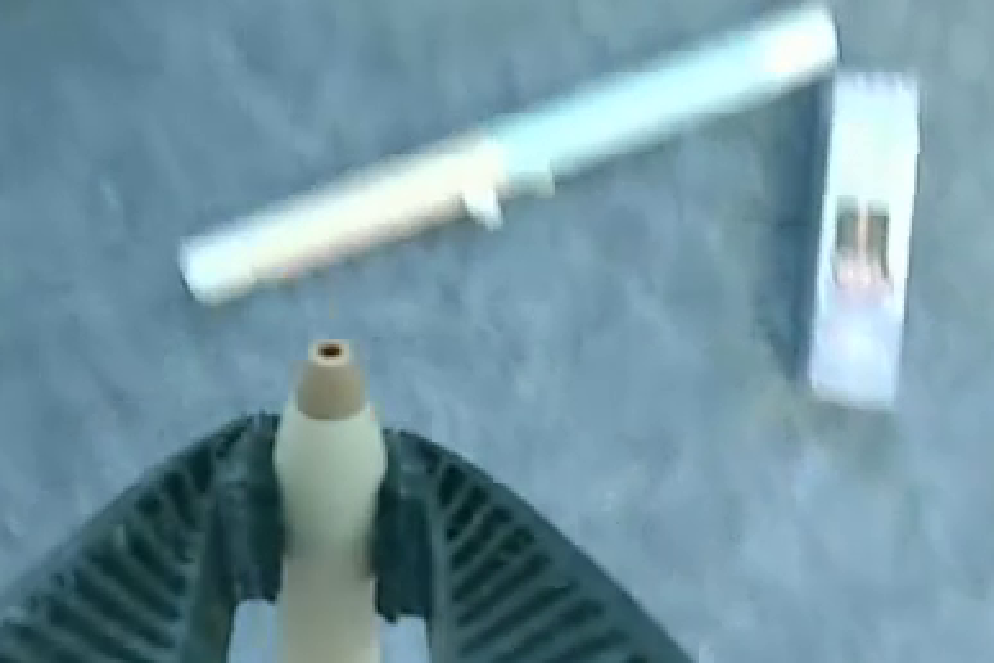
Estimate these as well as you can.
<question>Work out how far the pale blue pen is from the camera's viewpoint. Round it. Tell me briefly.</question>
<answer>Maybe 0.24 meters.</answer>
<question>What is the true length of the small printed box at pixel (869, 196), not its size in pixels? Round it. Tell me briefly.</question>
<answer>Best guess, 0.06 meters.</answer>
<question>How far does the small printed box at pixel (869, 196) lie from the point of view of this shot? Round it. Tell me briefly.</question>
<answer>Looks like 0.22 meters.</answer>
